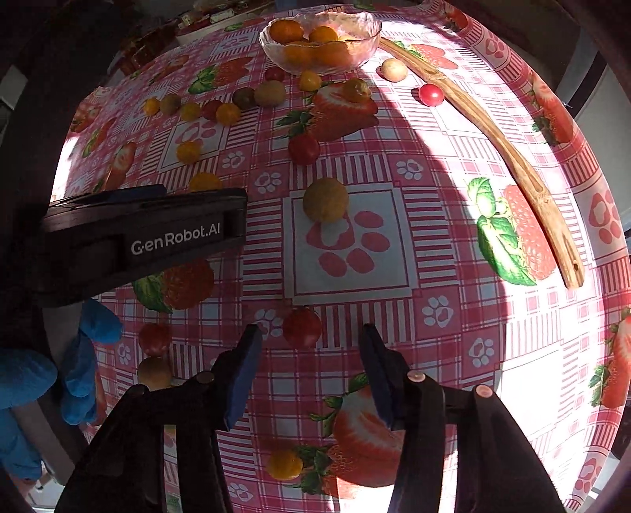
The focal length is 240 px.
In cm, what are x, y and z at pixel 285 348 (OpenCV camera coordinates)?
(-1.3, 4.3, 12.8)

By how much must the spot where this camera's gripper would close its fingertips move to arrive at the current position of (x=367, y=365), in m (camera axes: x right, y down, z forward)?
(0.025, 0.006, -0.029)

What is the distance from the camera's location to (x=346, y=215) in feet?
0.465

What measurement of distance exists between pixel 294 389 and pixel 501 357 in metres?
0.127

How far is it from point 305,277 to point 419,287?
6.4 centimetres

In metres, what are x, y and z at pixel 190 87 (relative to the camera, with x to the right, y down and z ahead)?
(-0.151, -0.232, 0.217)

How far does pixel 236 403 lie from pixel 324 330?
0.222 feet

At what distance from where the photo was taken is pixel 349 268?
0.439 feet

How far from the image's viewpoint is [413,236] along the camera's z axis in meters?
0.132

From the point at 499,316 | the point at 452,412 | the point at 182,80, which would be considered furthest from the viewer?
the point at 182,80

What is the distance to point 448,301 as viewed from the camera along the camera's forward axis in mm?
120

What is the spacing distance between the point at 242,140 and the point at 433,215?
0.501 ft

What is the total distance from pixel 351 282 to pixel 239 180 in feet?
0.345

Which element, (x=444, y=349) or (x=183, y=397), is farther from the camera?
(x=444, y=349)

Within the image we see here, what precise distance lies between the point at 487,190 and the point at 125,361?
300mm

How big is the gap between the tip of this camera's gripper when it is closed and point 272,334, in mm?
22

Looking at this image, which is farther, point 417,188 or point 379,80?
point 379,80

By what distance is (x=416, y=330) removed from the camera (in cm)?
12.0

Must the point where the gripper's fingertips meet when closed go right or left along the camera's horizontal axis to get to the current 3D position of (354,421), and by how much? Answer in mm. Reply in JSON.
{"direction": "right", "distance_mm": 23}

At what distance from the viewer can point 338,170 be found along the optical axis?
150 millimetres

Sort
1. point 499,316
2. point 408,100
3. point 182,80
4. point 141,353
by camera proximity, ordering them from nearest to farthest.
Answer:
point 499,316, point 141,353, point 408,100, point 182,80

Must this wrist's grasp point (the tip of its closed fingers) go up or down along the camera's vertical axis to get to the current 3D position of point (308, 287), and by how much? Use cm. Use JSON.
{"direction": "up", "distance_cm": 2.6}

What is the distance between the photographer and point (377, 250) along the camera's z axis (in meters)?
0.134

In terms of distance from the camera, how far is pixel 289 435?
0.379 feet

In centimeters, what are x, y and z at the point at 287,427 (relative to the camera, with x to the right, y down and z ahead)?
(-1.3, 9.0, 11.7)

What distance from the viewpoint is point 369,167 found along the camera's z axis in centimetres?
14.7

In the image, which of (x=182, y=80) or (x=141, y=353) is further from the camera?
(x=182, y=80)
